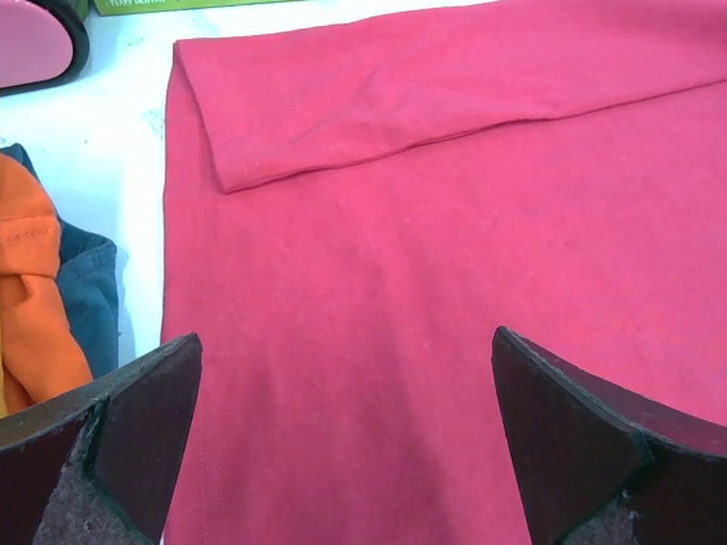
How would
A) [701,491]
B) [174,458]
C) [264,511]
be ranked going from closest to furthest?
[701,491] < [174,458] < [264,511]

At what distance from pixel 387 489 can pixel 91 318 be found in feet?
0.457

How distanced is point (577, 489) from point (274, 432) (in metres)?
0.136

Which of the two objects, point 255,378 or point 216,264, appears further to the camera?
point 216,264

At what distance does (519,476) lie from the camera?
0.421 ft

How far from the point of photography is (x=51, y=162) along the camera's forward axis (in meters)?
0.279

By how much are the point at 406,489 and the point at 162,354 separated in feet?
0.384

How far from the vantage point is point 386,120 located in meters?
0.295

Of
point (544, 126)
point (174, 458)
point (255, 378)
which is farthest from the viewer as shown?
point (544, 126)

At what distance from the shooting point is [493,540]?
0.186m

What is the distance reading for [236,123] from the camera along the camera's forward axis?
0.293 metres

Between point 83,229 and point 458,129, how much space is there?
0.686 ft

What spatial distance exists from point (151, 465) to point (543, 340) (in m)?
0.174

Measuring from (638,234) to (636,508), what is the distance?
0.698 feet

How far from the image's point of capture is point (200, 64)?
12.55 inches

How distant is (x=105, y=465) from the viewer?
3.53 inches

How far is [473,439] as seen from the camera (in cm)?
20.5

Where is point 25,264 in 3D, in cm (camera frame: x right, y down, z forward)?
(-12.5, -0.3, 18.3)

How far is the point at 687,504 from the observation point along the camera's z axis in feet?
0.211

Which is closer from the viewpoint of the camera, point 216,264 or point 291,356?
point 291,356

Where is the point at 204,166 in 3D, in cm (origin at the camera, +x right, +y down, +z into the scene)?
(-8.7, -5.8, 27.8)

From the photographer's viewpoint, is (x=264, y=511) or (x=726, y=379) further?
(x=726, y=379)

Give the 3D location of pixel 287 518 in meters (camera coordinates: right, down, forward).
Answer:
(-0.029, 0.093, 0.189)
